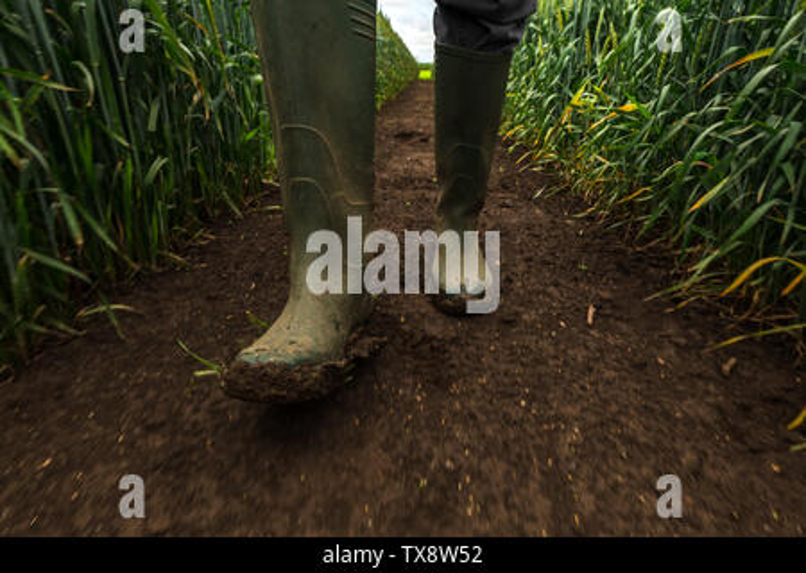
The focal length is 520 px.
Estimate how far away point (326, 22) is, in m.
0.522
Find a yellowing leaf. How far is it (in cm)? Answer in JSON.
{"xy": [749, 273], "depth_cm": 61.5}
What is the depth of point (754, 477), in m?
0.517
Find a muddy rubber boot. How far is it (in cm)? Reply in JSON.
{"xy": [466, 154], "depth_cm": 75.5}
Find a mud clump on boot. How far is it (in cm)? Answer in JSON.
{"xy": [298, 376], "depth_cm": 50.3}
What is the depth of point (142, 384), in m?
0.613
